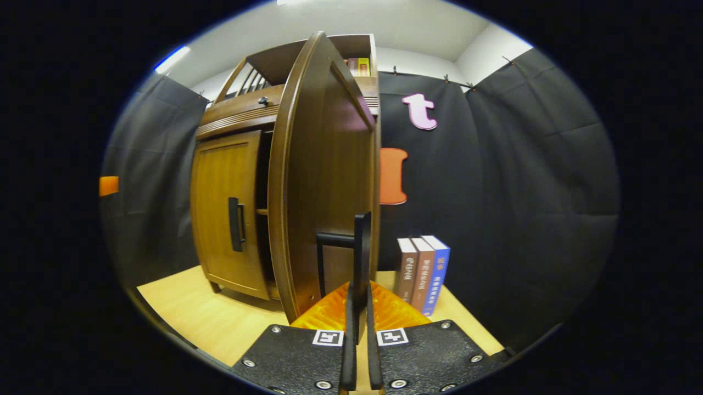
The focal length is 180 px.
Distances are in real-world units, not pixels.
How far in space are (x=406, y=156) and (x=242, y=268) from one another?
88.3cm

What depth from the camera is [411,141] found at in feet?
2.737

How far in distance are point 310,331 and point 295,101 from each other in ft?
0.537

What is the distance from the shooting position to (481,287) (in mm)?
741

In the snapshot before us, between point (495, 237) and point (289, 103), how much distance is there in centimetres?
109.5

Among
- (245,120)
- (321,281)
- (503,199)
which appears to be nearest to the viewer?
(321,281)

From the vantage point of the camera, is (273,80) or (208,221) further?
(273,80)

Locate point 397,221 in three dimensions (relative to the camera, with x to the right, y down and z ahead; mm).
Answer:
(223, 112, 860)

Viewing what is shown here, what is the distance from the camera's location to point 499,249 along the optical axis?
0.713m

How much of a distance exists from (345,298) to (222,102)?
0.667 metres

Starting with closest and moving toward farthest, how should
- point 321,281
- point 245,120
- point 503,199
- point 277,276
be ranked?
point 277,276
point 321,281
point 245,120
point 503,199

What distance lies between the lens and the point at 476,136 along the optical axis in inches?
30.55

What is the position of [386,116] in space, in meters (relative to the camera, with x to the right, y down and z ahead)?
(0.185, -0.532, 0.843)

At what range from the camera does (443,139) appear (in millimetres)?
812

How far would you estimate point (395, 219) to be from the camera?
2.824 ft

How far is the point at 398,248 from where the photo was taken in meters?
0.467

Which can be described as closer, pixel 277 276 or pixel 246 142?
pixel 277 276

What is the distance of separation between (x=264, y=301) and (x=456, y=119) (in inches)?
54.47

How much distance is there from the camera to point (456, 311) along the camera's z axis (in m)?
0.406

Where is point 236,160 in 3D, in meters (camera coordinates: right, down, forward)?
(-0.306, -0.123, 0.375)

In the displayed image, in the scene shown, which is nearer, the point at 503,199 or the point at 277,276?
the point at 277,276

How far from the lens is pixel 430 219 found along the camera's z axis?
0.832 meters

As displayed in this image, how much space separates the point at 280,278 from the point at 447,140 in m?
1.004
